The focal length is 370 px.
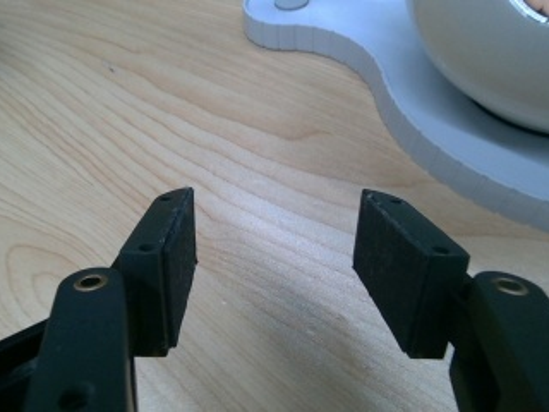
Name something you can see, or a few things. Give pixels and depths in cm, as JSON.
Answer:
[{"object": "bowl", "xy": [520, 59], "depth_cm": 10.7}]

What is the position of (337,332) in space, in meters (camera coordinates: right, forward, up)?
(0.021, 0.126, -0.042)

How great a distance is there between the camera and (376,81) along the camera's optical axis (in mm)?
179

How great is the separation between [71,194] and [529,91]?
0.180 metres

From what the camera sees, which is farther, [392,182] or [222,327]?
[392,182]

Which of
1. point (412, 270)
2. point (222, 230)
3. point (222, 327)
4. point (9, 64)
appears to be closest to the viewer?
point (412, 270)

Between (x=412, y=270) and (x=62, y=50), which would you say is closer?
(x=412, y=270)

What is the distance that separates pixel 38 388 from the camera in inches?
1.76

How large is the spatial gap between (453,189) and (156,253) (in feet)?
0.411

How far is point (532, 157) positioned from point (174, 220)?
13.3 centimetres

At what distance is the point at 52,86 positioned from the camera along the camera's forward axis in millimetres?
216

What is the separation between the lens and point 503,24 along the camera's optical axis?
10.4 cm

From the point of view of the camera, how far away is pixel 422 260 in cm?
7.6

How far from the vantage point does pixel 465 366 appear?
71 mm

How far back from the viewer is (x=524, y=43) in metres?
0.103

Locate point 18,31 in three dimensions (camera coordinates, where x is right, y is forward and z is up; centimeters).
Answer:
(-18.7, 25.7, 12.7)

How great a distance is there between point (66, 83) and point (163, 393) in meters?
0.190

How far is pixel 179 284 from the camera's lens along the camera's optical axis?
0.273ft
